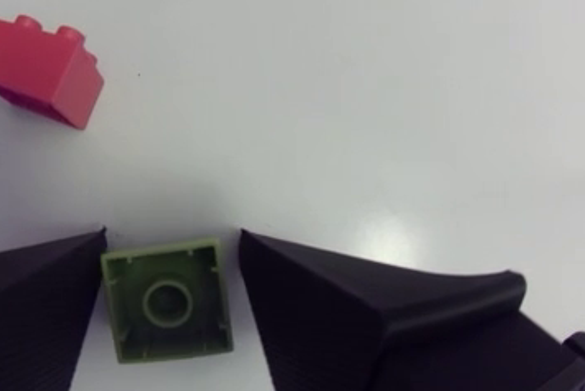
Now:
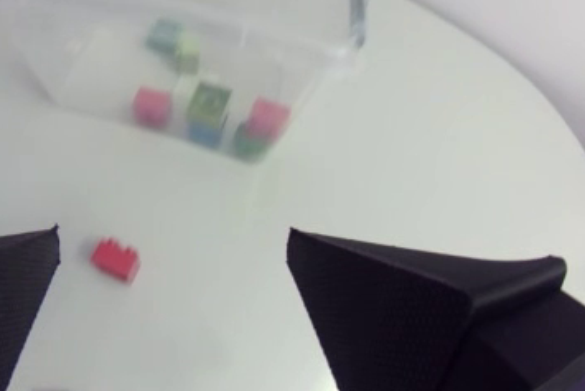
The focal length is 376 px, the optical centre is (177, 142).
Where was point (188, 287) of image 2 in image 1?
[218, 125]
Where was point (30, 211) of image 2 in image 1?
out of view
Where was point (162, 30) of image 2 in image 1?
out of view
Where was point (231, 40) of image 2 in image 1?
out of view
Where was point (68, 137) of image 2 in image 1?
out of view
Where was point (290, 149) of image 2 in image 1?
out of view
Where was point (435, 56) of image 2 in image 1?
out of view
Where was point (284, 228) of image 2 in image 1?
[399, 1]
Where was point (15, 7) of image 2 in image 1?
out of view
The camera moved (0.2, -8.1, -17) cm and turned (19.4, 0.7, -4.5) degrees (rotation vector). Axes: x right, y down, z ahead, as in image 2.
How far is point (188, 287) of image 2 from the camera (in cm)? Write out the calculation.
Match in image 1: (218, 125)
Lens distortion: too large to triangulate
Depth by eye: about 28.8 cm
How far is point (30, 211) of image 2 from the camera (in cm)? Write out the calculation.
Match in image 1: out of view, so can't triangulate
Depth by eye: about 31.9 cm
